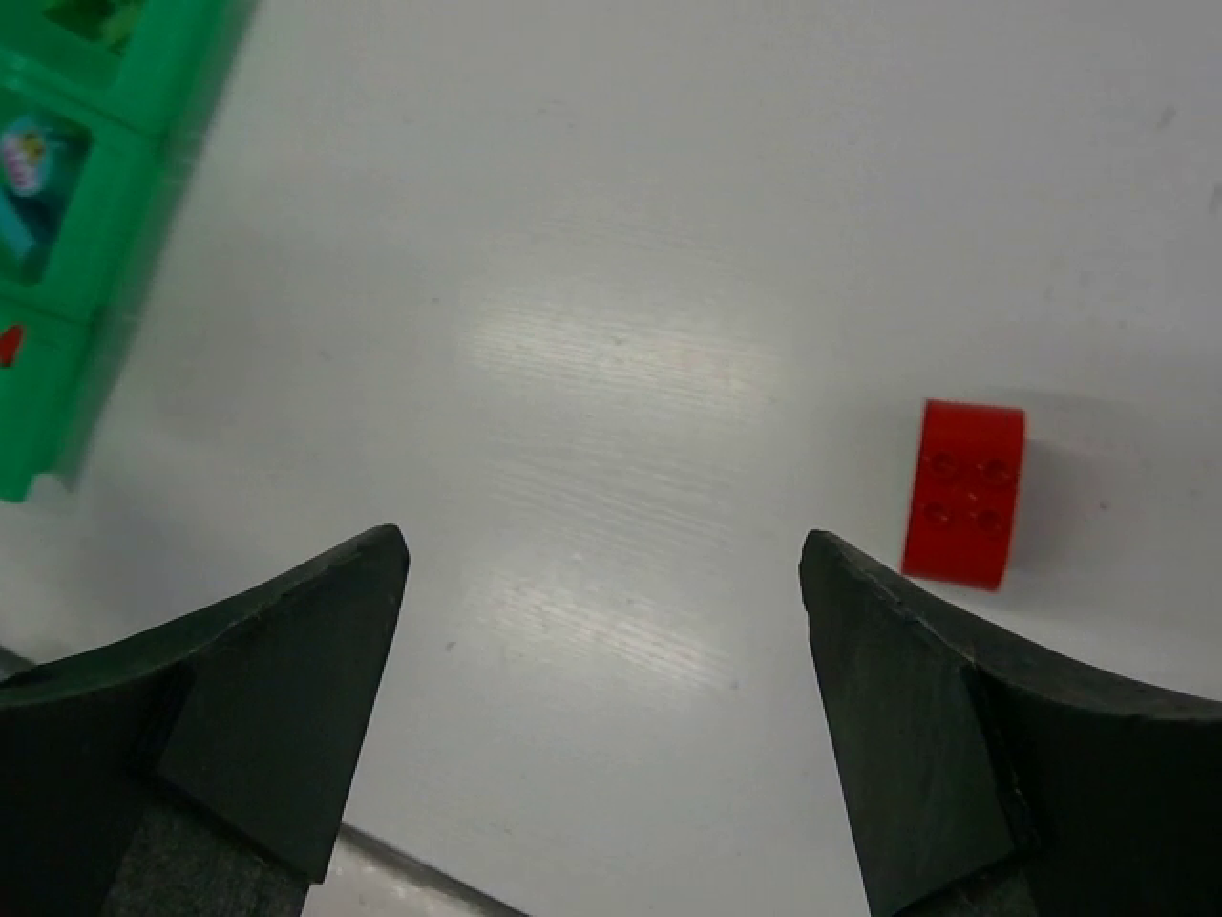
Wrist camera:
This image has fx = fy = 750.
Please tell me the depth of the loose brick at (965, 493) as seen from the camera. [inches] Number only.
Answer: 9.5
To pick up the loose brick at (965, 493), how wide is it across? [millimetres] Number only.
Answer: 31
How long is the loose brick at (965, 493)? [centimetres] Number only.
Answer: 5.9
